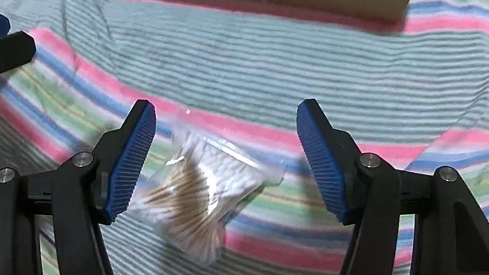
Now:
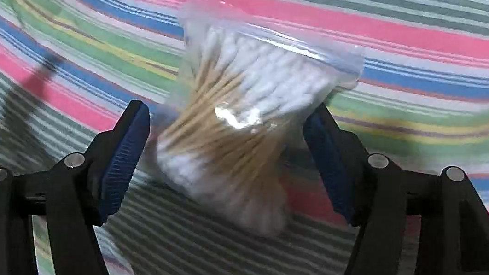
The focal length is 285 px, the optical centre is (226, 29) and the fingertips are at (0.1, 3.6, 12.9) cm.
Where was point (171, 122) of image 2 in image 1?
[152, 187]
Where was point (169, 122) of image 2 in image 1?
[150, 188]
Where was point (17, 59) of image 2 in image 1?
[43, 134]
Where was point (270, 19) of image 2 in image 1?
[217, 132]
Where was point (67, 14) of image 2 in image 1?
[79, 107]
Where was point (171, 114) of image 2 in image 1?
[151, 183]
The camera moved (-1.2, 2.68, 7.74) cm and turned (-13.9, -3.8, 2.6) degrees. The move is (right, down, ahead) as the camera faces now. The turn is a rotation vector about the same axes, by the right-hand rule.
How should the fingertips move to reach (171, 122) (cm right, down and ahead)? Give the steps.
Match in image 1: (152, 187)
Lens distortion: too large to triangulate
Depth ~ 11.1 cm
Right of the camera ~ -2.3 cm
Down from the camera ~ 3.8 cm
Offset = (right, down, depth) - fingertips = (-2.3, 3.8, 11.1) - (0.1, 3.6, 12.9) = (-2.4, 0.2, -1.8) cm
Would the fingertips close on that exact spot? maybe
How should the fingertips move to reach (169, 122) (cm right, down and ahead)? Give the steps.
Match in image 1: (150, 188)
Lens distortion: too large to triangulate
Depth ~ 11.2 cm
Right of the camera ~ -2.4 cm
Down from the camera ~ 3.9 cm
Offset = (right, down, depth) - fingertips = (-2.4, 3.9, 11.2) - (0.1, 3.6, 12.9) = (-2.5, 0.3, -1.7) cm
Would the fingertips close on that exact spot? maybe
